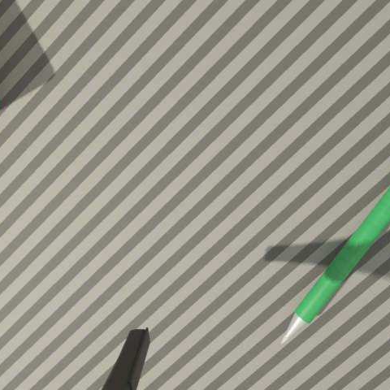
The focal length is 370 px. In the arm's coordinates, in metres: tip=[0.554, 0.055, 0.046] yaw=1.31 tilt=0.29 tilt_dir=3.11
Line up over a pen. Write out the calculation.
Pen: at (369, 231)
Where the gripper would land: (270, 284)
Gap right in the image ~ 0.044 m
Gap up in the image ~ 0.028 m
Image right, in the arm's axes = (cos(yaw), sin(yaw)) = (cos(1.31), sin(1.31)) = (0.258, 0.966)
Image up, in the arm's axes = (-sin(yaw), cos(yaw)) = (-0.966, 0.258)
Move = gap right * image right + gap up * image up = 0.044 * (0.258, 0.966) + 0.028 * (-0.966, 0.258) = (-0.016, 0.050) m
New position = tip + move = (0.554, 0.055) + (-0.016, 0.050) = (0.538, 0.105) m
Distance to move = sqrt((-0.016)**2 + 0.050**2) = 0.052 m
Lined up before moving (within 0.02 m)? 0.052 >= 0.02, so no
